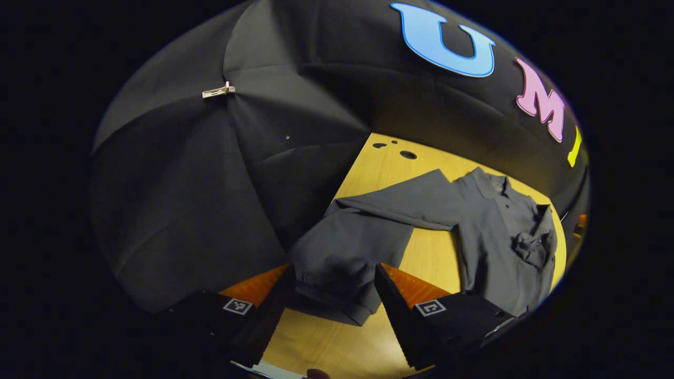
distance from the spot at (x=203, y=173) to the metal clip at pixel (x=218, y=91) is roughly 25.9 centimeters
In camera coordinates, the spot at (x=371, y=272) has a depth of 17.7 centimeters.
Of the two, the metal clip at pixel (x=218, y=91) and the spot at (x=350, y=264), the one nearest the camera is the spot at (x=350, y=264).
